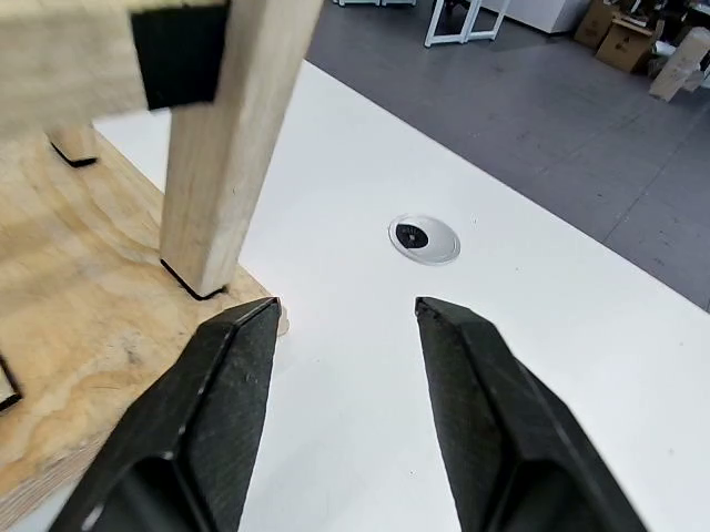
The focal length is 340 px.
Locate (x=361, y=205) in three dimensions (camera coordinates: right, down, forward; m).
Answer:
(0.009, -0.069, 0.284)

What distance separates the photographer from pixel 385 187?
30.6 cm

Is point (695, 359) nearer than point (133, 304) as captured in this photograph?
No

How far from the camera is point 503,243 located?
11.11 inches

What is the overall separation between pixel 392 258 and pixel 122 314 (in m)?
0.17

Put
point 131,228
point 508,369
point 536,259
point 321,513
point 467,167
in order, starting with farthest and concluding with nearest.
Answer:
point 467,167, point 536,259, point 131,228, point 321,513, point 508,369

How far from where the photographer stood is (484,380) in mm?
60

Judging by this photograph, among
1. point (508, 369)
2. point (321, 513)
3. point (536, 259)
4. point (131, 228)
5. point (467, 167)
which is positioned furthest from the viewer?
point (467, 167)

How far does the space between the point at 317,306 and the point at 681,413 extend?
233 millimetres

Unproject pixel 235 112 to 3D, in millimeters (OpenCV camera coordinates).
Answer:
(-36, -55, 107)

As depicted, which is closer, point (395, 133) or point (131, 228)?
point (131, 228)

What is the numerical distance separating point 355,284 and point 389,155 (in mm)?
177

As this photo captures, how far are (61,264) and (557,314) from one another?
0.999ft

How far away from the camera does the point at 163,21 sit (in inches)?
3.22

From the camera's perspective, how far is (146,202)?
208 mm

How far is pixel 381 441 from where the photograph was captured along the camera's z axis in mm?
167

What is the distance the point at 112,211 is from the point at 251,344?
0.18 meters

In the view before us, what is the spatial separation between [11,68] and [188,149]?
0.197ft

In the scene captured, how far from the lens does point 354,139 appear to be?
35.2 centimetres

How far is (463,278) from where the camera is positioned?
0.818 feet

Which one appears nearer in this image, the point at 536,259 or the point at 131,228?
the point at 131,228

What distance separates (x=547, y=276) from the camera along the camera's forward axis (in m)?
0.26

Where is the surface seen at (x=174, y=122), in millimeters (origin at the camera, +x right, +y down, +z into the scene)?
(-64, -60, 123)
